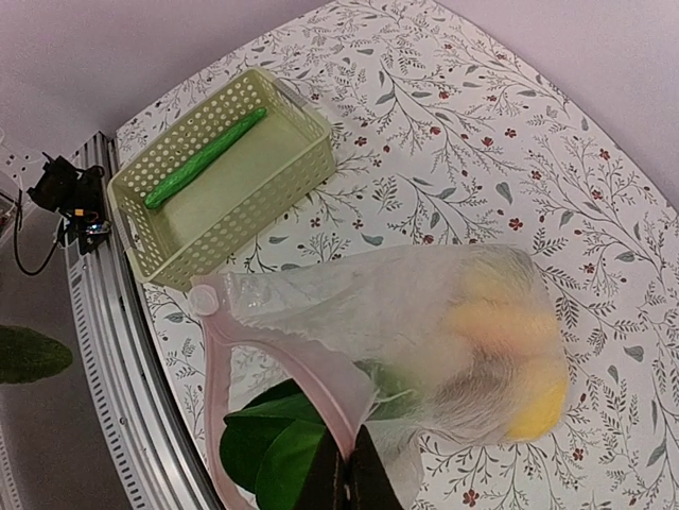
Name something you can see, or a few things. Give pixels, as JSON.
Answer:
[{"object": "bok choy", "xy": [274, 453]}, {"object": "zipper", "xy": [226, 368]}]

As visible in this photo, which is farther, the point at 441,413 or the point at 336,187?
the point at 336,187

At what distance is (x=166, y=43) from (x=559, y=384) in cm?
87.3

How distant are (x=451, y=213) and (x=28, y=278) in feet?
2.613

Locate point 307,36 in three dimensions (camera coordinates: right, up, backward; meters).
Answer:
(-0.066, 0.421, -0.618)

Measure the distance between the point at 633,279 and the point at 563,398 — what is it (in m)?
0.175

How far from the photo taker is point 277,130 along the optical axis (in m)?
0.526

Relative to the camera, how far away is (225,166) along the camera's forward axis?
1.713 feet

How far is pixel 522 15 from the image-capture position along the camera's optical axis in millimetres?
439

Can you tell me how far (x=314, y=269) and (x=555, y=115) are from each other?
1.360 feet

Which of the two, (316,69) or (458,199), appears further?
(316,69)

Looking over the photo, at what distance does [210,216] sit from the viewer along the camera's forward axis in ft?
1.613

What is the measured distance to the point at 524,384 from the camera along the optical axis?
13.13 inches

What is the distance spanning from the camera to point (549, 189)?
40.6cm

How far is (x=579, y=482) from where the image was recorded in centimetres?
27.6

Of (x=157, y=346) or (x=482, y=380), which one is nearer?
(x=482, y=380)

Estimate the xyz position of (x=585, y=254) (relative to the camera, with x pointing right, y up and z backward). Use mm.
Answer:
(293, -2, -367)

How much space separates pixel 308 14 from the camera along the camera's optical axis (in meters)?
0.655
